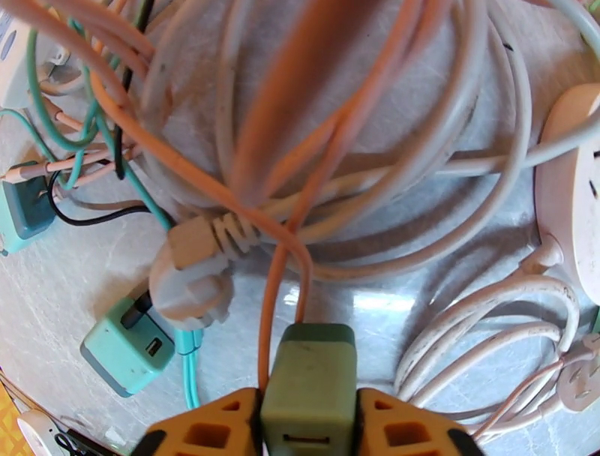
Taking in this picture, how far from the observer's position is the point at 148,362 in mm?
128

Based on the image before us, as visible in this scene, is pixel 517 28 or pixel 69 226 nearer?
pixel 517 28

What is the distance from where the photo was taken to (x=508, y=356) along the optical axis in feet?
0.42

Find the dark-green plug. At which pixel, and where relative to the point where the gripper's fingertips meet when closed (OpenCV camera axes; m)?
[312,367], offset (0.001, -0.012, -0.004)

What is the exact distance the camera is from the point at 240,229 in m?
0.10

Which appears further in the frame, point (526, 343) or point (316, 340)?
point (526, 343)

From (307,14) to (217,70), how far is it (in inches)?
1.62

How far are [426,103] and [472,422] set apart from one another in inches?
7.01

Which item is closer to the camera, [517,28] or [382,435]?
[382,435]

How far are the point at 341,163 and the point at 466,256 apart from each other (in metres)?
0.06

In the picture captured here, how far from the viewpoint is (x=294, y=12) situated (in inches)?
3.79

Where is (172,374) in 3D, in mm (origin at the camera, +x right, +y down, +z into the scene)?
(-75, 77, 158)

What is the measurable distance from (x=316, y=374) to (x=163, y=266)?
0.195ft

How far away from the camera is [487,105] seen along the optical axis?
97 millimetres

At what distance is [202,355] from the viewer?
0.15 meters

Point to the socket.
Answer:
(574, 187)

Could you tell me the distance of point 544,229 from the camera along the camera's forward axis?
10.4 cm

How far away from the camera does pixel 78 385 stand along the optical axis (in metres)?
0.19

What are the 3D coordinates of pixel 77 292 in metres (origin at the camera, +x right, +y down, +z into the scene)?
(-0.137, 0.032, 0.152)
